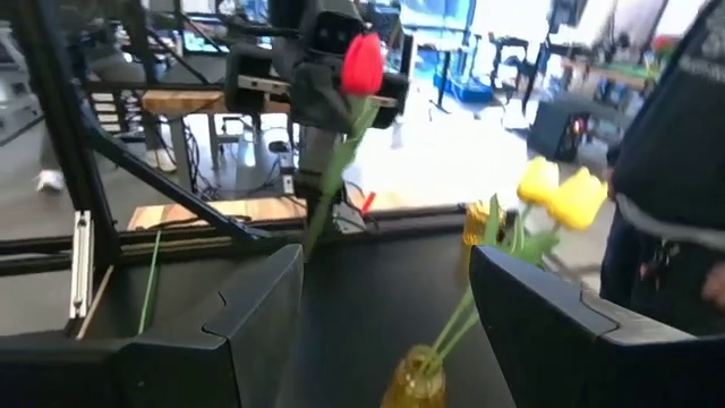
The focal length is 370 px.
how long the red tulip @ (360, 77) is? (in cm) Roughly is fine.
=> Approx. 4 centimetres
Is the green stem @ (150, 288) or the red tulip @ (360, 77) the nearer one?
=> The red tulip
Of the vase @ (416, 389) and the yellow tulip @ (580, 196), which has the smaller depth?
=> The yellow tulip
How long is the yellow tulip @ (580, 196) physically? (in cm) Roughly is fine.
=> Approx. 5 centimetres
the red tulip @ (360, 77) how wide
(in cm) Roughly is fine.
=> Approx. 3 centimetres
How distant is the green stem @ (150, 288) from the yellow tulip @ (580, 196)? (in cm) Roughly is fine.
=> Approx. 58 centimetres
